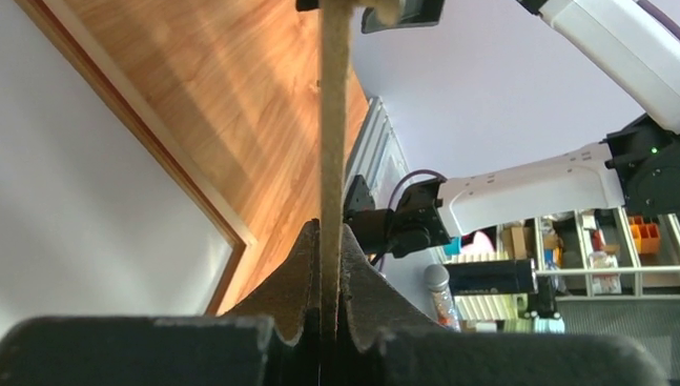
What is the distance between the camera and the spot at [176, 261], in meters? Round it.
roughly 0.37 meters
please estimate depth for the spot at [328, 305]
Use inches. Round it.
roughly 3 inches
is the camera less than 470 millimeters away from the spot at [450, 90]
no
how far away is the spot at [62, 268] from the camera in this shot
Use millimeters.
roughly 283 millimeters
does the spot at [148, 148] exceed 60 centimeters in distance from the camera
no
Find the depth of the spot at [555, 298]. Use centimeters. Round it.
roughly 418 centimeters
